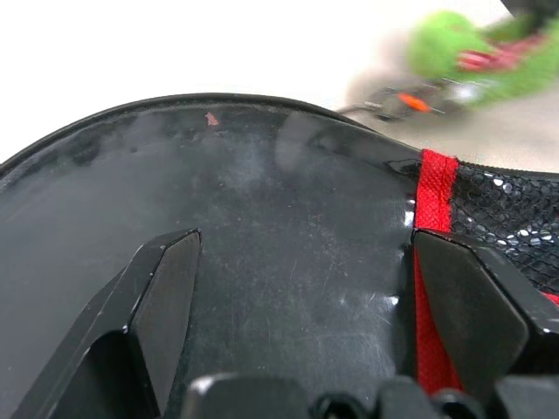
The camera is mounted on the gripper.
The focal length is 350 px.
> Seen from the camera, which is farther off, point (525,351) or point (97,221)?
point (97,221)
> How much is the distance from point (496,244) to point (219,166)? [mm]
96
> Of the two, point (299,278) and point (219,166), which one is farther back?
point (219,166)
> How far does the camera sit from point (161,102)? [mm]
138
> Guess how far point (496,244) is from the lens. [mm]
106
> Kindly provide the distance between point (216,259) and point (299,278). [mm]
27
